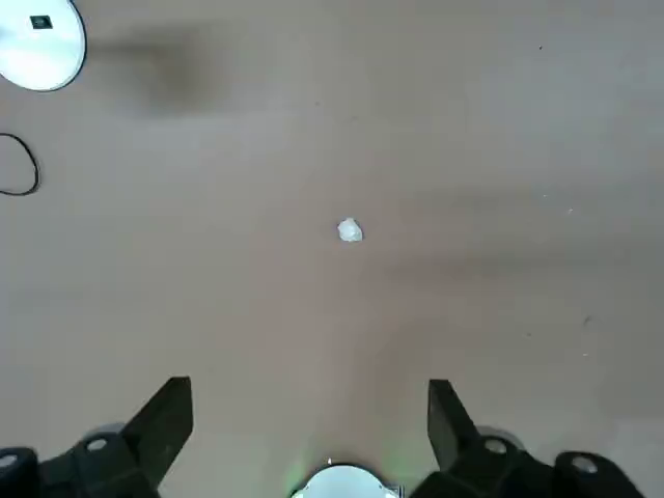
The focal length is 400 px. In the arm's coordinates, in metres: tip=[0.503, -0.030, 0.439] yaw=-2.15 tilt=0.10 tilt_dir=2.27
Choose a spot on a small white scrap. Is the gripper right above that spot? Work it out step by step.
Small white scrap: at (349, 228)
Spot straight below the gripper: (342, 222)
Offset right in the picture ≈ 0.010 m
Offset up in the picture ≈ -0.008 m
Picture right, in the arm's axes = (cos(yaw), sin(yaw)) = (cos(-2.15), sin(-2.15)) = (-0.547, -0.837)
Picture up, in the arm's axes = (-sin(yaw), cos(yaw)) = (0.837, -0.547)
Move = offset right * picture right + offset up * picture up = 0.010 * (-0.547, -0.837) + (-0.008) * (0.837, -0.547) = (-0.012, -0.004) m
New position = tip + move = (0.503, -0.030) + (-0.012, -0.004) = (0.491, -0.034) m
Length of the move = sqrt((-0.012)^2 + (-0.004)^2) = 0.013 m
Lined up (within 0.02 m)? 0.013 < 0.02, so yes
